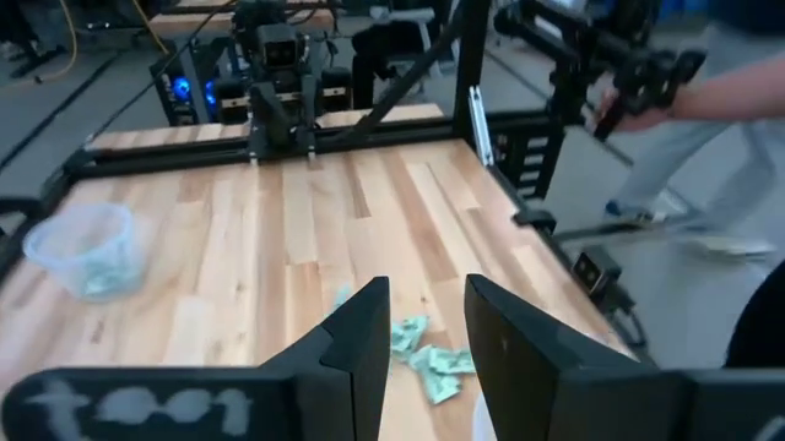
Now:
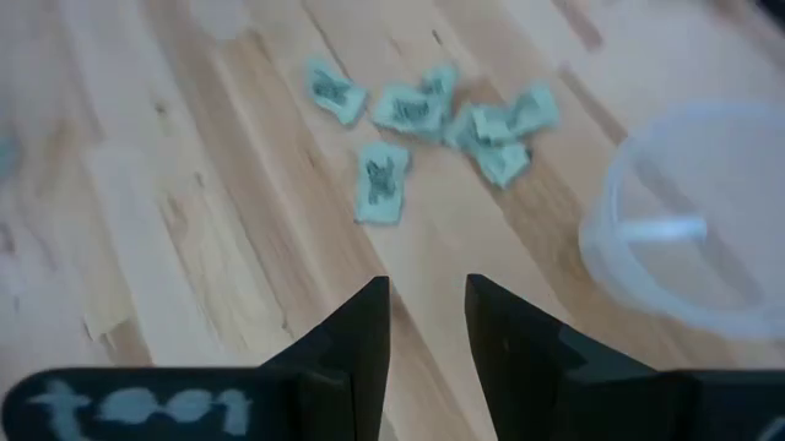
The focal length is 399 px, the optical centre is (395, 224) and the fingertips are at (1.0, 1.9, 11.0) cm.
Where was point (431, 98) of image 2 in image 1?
[407, 332]
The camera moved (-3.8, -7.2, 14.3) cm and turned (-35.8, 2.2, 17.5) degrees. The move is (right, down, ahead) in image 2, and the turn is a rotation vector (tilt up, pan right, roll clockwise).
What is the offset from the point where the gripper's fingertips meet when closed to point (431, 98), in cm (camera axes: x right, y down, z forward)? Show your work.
Match in image 1: (407, 332)
Lens distortion: small
Without the rotation = (407, 332) rotated by (35.8, -2.2, -17.5) degrees = (385, 71)
Disparity in x = 385 - 431 = -46 px
Pixels from centre = 385 - 395 = -10 px
Depth = (focal length * move right - pixels from centre * move ahead) / disparity = (399 * (-3.8) - (-10) * 14.3) / (-46) = (-1516.2 - (-143)) / (-46) = -1373.2 / (-46) = 29.9 cm
Right of the camera = (x - centre x) * depth / focal length = (431 - 395) * 29.9 / 399 = 2.7 cm
Down from the camera = (y - centre y) * depth / focal length = (98 - 224) * 29.9 / 399 = -9.4 cm
From the fingertips = (right, down, depth) - fingertips = (2.7, -9.4, 29.9) - (1.0, 1.9, 11.0) = (1.7, -11.3, 18.9) cm
Is that point where the fingertips would close? no
